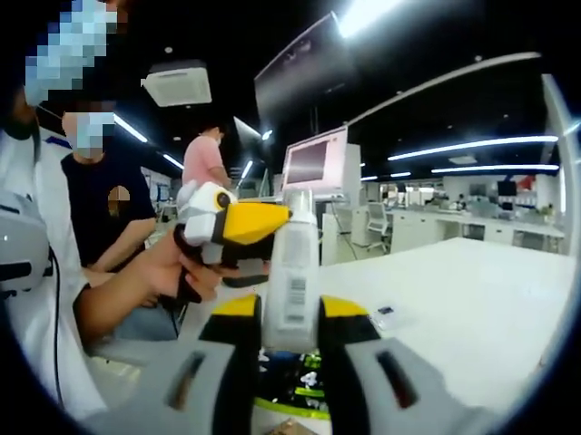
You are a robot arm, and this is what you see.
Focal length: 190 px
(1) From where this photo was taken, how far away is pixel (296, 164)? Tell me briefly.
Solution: Maybe 0.788 m.
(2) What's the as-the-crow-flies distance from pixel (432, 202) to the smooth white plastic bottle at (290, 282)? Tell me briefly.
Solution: Straight line: 5.432 m.
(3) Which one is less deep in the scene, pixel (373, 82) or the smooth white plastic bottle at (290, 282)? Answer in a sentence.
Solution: Pretty sure it's the smooth white plastic bottle at (290, 282).
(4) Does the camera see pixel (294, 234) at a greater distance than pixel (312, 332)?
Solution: Yes.
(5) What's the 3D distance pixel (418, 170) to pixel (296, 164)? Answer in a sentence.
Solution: That's roughly 5.248 m.
